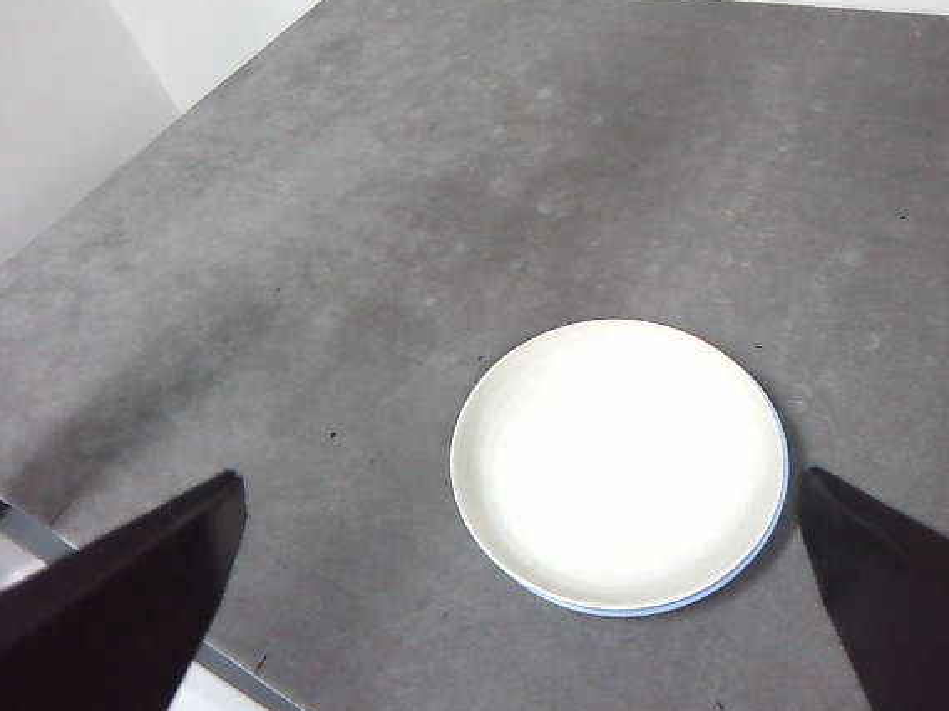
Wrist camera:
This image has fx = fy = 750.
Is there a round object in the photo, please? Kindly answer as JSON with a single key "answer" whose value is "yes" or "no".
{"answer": "yes"}
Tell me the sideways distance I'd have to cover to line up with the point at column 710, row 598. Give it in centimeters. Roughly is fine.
right by 11
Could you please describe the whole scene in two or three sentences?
A round white plate with a blue outer edge sits on a mottled dark grey surface. Two dark gripper fingers reach in from the lower left and lower right, and a few small dark specks are scattered on the surface. Plain white areas are visible beyond the surface at the top.
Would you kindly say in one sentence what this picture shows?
The picture shows a round, shallow white plate on a grey surface, with dark gripper fingers at the lower edges of the view.
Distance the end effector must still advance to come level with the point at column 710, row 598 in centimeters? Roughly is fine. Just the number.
24
